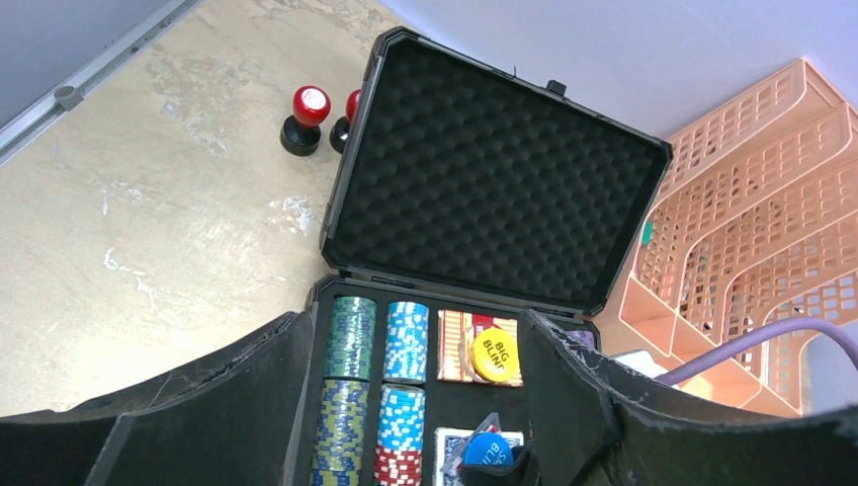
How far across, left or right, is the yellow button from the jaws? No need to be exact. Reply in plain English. 0.06 meters to the right, roughly.
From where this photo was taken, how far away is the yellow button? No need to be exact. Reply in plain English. 0.41 meters from the camera.
